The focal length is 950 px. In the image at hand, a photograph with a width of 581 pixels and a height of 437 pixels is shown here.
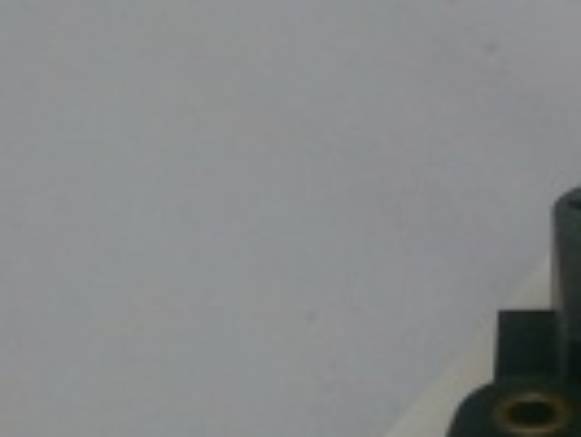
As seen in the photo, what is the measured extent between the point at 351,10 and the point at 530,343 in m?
0.110

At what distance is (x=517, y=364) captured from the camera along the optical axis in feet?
0.273

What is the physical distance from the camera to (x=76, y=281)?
16.7cm

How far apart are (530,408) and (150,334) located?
0.097 metres

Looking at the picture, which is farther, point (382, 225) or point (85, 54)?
point (85, 54)

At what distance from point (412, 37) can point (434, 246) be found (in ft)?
0.144

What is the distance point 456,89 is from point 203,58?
0.048 m

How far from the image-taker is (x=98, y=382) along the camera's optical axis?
157 millimetres

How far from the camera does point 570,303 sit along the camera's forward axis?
0.077 m

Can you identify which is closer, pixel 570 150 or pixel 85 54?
pixel 570 150

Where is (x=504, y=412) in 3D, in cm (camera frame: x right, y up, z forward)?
(1.6, -1.5, 7.0)

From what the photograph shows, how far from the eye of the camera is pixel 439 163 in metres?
0.162

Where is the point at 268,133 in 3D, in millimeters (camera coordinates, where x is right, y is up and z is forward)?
(-3, 15, 173)

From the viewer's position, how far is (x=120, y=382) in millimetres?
156

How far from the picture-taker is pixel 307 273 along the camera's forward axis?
0.158 meters

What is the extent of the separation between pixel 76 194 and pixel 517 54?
0.080 metres

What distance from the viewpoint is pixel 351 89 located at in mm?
173

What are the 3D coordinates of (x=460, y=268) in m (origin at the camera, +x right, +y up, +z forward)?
(0.027, -0.008, 0.151)

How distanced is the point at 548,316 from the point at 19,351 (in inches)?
3.97

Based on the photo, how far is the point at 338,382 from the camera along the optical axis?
148 mm
